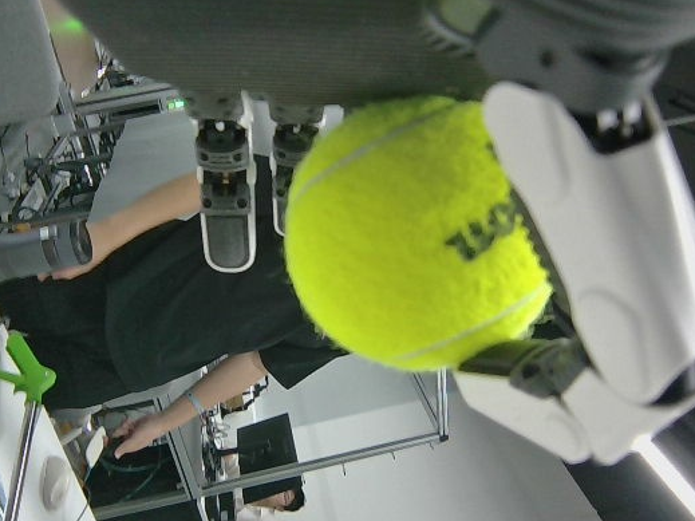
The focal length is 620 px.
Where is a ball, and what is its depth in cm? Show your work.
Position in the image: (413, 264)
Endpoints: (353, 112), (454, 366)
Span in pixels = sqrt((454 - 353)**2 + (366 - 112)**2) = 273 px
Real span ~ 7.6 cm
Depth = focal length * real span / span in pixels = 620 * 7.6 / 273 = 17.3 cm
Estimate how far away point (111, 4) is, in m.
0.10
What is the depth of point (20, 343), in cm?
108.8
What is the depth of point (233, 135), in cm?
22.4
